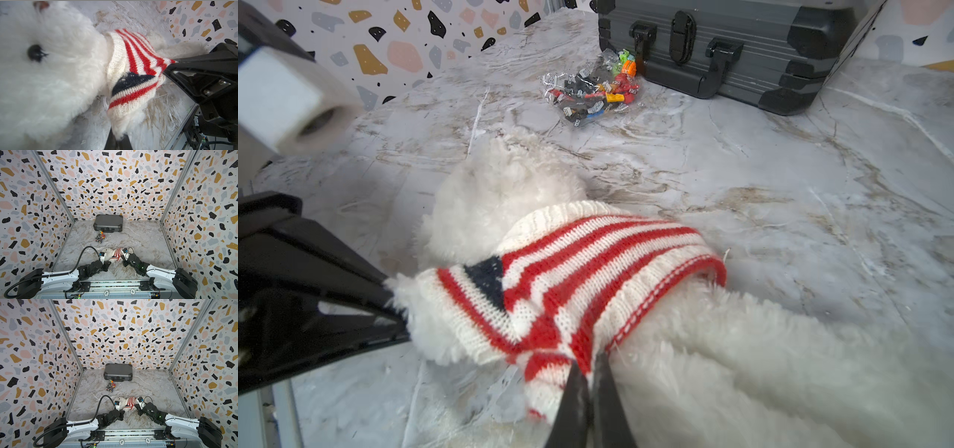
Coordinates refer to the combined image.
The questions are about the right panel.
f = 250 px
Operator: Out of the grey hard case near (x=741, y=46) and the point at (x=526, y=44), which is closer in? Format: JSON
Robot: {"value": "grey hard case near (x=741, y=46)"}
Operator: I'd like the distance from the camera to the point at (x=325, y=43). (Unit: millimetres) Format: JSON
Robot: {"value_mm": 438}
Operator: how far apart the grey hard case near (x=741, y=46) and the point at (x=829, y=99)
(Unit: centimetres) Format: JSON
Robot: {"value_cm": 13.8}
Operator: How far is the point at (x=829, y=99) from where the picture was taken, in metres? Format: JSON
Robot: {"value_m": 0.316}
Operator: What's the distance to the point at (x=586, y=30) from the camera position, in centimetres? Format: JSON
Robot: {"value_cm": 54.6}
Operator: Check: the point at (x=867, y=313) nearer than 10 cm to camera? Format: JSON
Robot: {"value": false}
